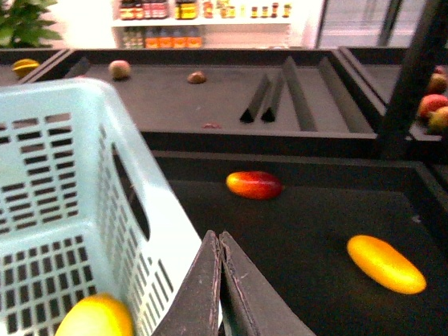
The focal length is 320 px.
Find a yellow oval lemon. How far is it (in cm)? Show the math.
Location: (377, 259)
Endpoints: (374, 279), (397, 251)
Span in pixels = sqrt((397 - 374)**2 + (279 - 251)**2) = 36 px
Physical span ~ 6.1 cm
Depth = focal length * physical span / span in pixels = 320 * 6.1 / 36 = 54.2 cm
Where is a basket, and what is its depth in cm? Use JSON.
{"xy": [38, 231], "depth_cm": 40.0}
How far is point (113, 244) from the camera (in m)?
0.36
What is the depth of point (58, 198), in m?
0.38
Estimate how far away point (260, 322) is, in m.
0.06
